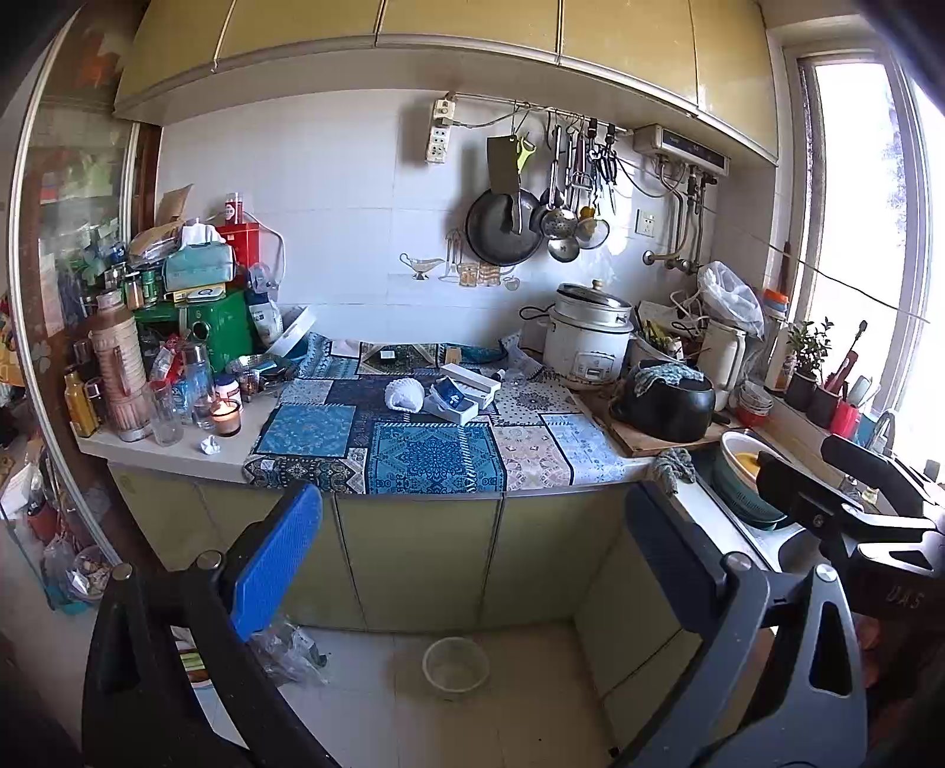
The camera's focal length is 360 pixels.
direction to move the black pot at pixel (665, 402) to reach the patterned cloth at pixel (434, 458), left or right: left
Distance to the camera of the rice cooker, compared with the small crumpled paper ball: farther.
With the camera unmoved, the horizontal direction the small crumpled paper ball must move in to be centred is right.
With the camera unmoved, the horizontal direction the lit candle must move in to be centred is right.
